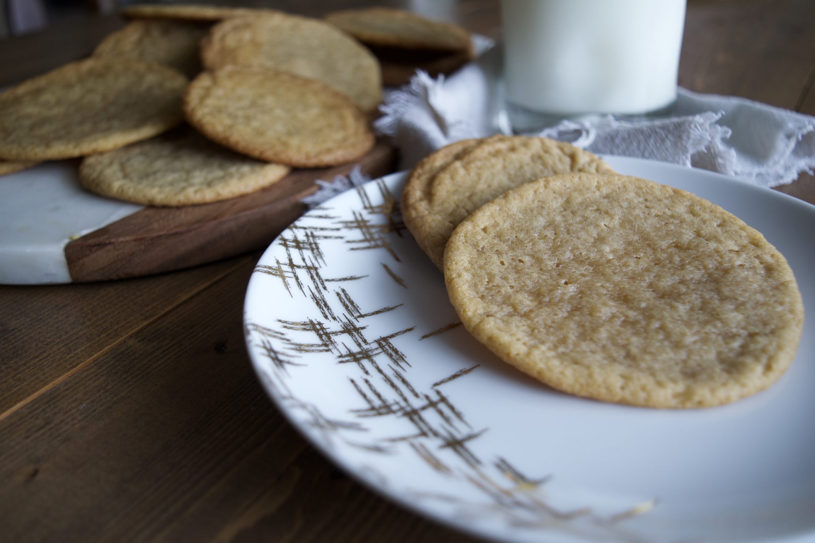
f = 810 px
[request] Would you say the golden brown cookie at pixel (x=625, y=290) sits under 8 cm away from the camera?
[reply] no
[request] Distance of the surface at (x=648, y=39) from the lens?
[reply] 26.4 cm
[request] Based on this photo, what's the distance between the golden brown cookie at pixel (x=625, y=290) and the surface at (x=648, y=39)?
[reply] 11.5 cm
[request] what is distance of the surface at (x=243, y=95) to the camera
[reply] 27.4 cm
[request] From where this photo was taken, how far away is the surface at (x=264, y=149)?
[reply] 25.3 cm
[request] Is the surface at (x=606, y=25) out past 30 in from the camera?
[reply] no
